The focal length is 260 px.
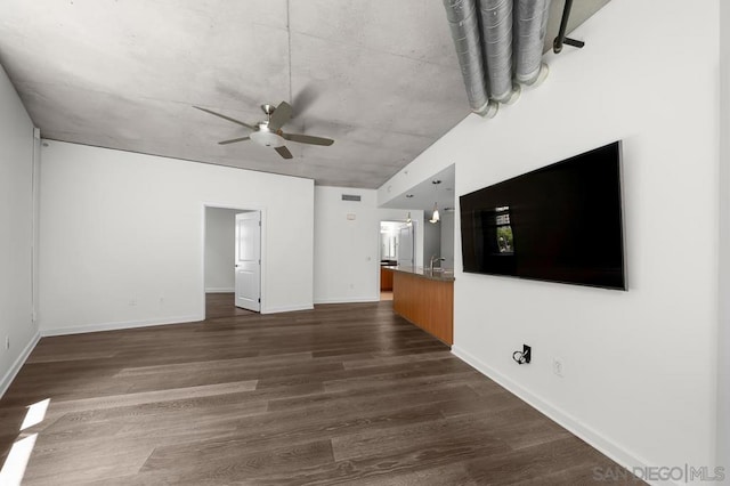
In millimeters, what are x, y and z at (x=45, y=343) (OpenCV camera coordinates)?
(-4264, 1345, 3408)

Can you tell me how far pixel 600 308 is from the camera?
166 centimetres

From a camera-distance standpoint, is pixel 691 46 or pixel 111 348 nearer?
pixel 691 46

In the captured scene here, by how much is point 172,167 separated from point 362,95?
3866 mm

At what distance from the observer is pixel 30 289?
3.26 m

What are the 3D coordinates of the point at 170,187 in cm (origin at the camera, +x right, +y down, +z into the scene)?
(-342, -97, 449)

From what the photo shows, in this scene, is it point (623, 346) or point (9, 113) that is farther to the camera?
point (9, 113)

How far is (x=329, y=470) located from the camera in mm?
1504

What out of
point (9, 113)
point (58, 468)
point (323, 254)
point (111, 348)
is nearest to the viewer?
point (58, 468)

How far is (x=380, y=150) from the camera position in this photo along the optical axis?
4016 millimetres

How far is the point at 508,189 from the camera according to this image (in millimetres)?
2273

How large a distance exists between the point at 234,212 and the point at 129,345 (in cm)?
496

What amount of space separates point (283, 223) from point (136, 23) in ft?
12.6

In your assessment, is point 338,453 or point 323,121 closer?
point 338,453

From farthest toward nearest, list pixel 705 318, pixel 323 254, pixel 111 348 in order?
pixel 323 254 → pixel 111 348 → pixel 705 318

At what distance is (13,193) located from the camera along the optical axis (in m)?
2.62

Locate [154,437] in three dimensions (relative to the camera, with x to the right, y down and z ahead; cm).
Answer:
(-144, 133, 175)

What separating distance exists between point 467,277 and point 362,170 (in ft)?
9.90

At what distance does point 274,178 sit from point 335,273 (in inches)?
103

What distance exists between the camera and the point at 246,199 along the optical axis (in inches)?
201

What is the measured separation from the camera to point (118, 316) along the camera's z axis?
4.11 meters

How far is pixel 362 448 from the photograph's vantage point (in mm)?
1663

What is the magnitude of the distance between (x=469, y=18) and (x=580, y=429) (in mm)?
2741
